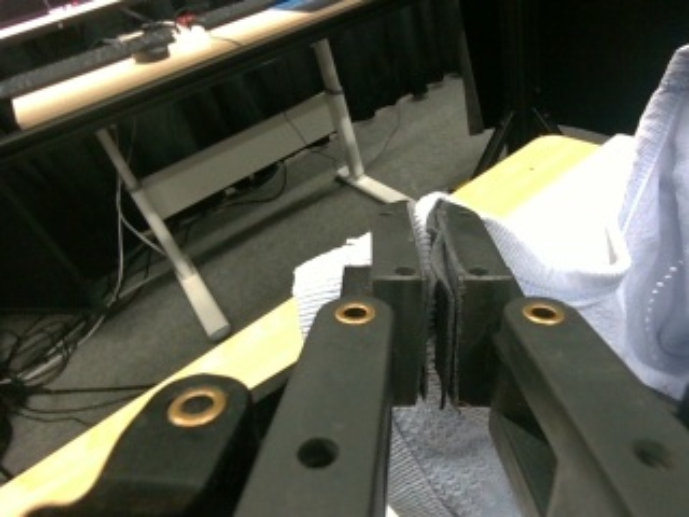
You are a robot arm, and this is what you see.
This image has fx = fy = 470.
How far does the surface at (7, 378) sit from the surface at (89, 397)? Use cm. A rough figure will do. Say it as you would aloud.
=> Thirty-four centimetres
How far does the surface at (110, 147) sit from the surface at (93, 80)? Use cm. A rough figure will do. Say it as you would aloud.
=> Thirty-four centimetres
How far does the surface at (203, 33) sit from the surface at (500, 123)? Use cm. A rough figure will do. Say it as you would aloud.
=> Eighty-nine centimetres
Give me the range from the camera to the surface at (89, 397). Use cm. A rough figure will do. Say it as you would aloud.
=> One hundred forty-two centimetres
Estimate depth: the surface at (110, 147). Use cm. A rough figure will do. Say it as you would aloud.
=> One hundred forty centimetres
